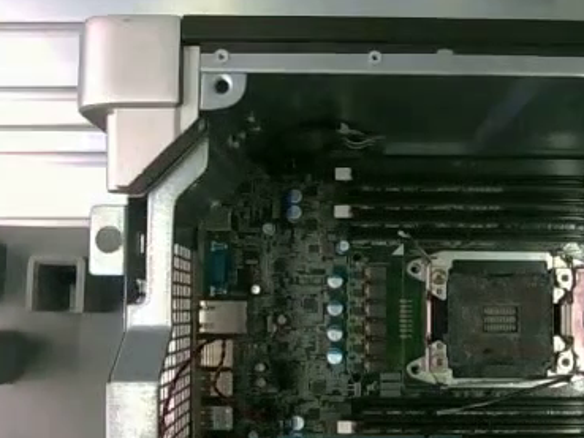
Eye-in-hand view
| further back: pixel (266, 22) or pixel (214, 274) | pixel (214, 274) |
| est. distance pixel (79, 236) to pixel (29, 364) | 8.0 cm |
| camera depth of pixel (79, 236) | 37.6 cm |
| camera-nearest of pixel (130, 87) and pixel (301, 154) | pixel (130, 87) |
| pixel (29, 364) depth (from camera) | 36.6 cm |
| pixel (91, 407) z-depth | 36.1 cm |
| estimated 3D distance, pixel (266, 22) to pixel (301, 154) | 14.6 cm |
